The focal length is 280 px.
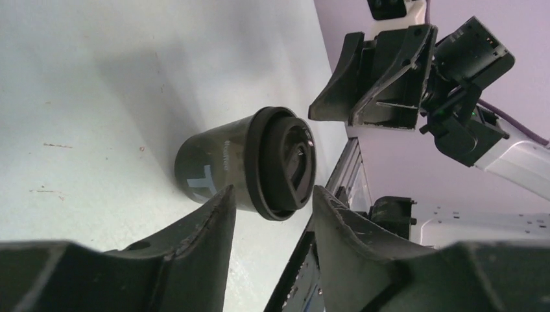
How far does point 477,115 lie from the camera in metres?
0.34

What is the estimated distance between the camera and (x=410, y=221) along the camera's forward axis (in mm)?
464

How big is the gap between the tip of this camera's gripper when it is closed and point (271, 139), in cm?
5.1

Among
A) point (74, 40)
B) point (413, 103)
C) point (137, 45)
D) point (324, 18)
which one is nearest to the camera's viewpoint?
point (74, 40)

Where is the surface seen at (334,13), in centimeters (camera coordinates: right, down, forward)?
(13.9, -34.1, 65.8)

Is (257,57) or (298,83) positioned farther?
(298,83)

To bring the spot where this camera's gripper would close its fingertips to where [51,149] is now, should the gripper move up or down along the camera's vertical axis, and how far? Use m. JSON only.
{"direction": "up", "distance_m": 0.022}

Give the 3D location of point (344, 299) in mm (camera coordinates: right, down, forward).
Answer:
(18, 38, 73)

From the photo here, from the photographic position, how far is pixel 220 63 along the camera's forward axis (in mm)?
315

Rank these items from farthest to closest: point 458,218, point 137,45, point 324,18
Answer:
point 324,18 > point 458,218 > point 137,45

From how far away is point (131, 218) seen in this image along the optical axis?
0.691 feet

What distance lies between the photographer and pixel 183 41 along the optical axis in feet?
0.89

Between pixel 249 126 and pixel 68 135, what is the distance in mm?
117

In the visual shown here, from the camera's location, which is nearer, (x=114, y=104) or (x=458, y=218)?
(x=114, y=104)

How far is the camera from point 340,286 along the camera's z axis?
2.98 inches

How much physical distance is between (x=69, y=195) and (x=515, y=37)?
29.59 inches

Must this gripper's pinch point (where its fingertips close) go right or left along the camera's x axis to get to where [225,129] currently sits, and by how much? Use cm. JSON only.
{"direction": "left", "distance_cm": 3.8}

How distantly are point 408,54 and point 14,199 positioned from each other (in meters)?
0.31

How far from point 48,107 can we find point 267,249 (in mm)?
279

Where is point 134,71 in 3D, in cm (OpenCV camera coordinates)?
(-11.4, -6.9, 22.3)

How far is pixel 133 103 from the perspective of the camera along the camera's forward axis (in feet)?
0.72

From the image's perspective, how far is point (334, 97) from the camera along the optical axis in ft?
0.95

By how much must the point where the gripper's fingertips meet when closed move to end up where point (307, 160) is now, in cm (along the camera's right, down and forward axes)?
(2.8, -1.5, 9.0)

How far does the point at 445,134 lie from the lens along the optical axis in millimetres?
338

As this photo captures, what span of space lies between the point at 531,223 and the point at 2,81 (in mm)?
606

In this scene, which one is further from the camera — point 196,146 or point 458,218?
point 458,218

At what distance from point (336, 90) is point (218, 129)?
0.14 m
